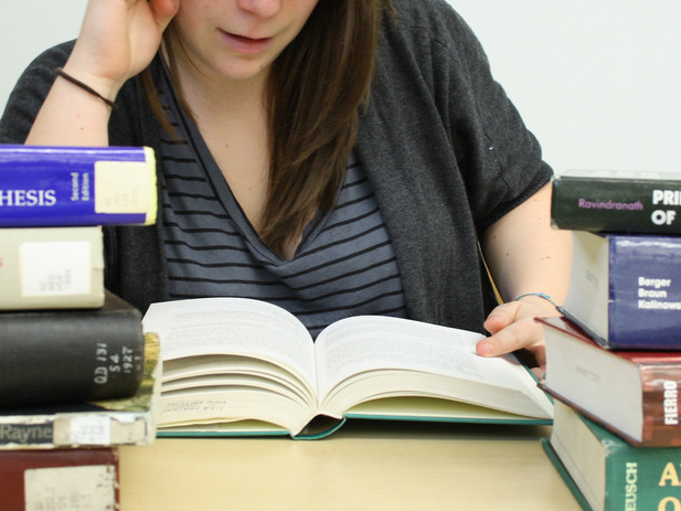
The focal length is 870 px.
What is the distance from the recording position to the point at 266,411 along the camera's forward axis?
0.69m

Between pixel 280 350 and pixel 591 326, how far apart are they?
25 centimetres

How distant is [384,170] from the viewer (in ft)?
3.73

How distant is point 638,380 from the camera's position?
0.52 m

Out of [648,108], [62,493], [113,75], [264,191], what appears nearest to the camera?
[62,493]

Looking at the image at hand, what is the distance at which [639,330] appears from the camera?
21.4 inches

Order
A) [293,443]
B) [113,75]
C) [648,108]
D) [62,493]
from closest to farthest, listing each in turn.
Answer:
[62,493] → [293,443] → [113,75] → [648,108]

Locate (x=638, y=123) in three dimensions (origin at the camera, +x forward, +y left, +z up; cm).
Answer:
(182, -63, 28)

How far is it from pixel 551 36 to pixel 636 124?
26 cm

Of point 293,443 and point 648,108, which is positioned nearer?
point 293,443

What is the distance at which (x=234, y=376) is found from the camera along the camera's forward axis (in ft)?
2.33

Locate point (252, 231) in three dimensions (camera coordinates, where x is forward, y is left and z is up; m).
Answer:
(1.11, 0.11, 0.03)

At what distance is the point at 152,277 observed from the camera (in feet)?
3.50

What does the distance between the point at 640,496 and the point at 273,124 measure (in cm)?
75

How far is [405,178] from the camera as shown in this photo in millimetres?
1151

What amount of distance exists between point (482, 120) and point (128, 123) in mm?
489

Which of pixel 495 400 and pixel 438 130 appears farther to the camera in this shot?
pixel 438 130

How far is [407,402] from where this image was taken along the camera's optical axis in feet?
2.36

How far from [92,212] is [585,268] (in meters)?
0.34

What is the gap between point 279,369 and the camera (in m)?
0.71

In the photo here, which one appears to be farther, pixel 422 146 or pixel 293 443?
pixel 422 146

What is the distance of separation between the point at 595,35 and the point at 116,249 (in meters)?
1.16

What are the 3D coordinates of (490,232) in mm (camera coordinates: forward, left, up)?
(1293, -225, 35)
